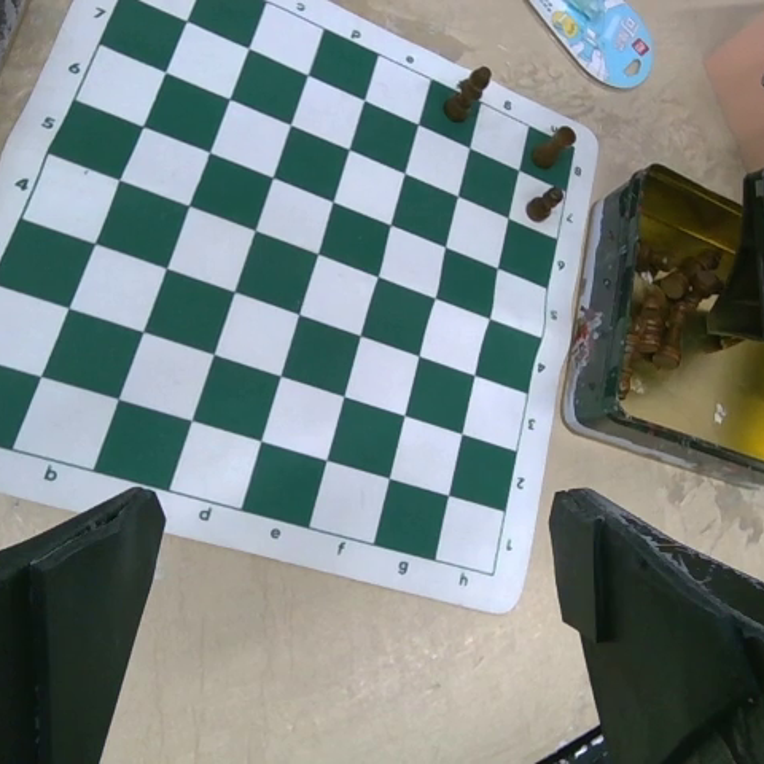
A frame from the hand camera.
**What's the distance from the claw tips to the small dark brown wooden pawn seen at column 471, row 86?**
Around 34.0cm

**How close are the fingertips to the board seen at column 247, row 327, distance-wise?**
Around 24.1cm

